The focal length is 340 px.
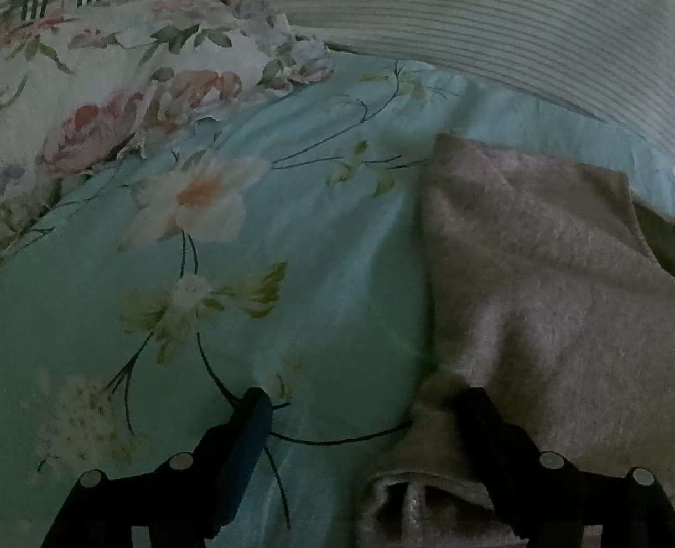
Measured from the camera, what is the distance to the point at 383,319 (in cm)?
14.1

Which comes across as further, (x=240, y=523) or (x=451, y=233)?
(x=451, y=233)

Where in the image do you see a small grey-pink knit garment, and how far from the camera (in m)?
(582, 298), 0.133 m

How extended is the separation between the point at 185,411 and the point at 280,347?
46 mm

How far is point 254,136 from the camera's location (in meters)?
0.246

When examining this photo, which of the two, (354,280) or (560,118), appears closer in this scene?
(354,280)

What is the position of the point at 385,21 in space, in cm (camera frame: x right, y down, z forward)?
(4.8, -29.5, 31.7)

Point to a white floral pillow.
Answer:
[95,115]

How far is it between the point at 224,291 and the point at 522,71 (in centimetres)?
36.8

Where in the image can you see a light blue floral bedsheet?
(283, 276)

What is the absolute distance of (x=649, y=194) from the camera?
211mm

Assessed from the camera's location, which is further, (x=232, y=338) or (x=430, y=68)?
(x=430, y=68)

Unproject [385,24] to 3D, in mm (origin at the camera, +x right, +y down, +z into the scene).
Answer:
(48, -293, 319)

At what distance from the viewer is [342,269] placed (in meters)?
0.159

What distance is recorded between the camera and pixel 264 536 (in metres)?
0.084

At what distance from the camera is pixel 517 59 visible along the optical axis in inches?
11.14

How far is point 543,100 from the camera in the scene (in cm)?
29.7

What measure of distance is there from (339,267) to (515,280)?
0.081 m

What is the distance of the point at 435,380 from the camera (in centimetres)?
11.5

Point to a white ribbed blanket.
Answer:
(538, 27)

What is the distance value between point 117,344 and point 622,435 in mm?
222
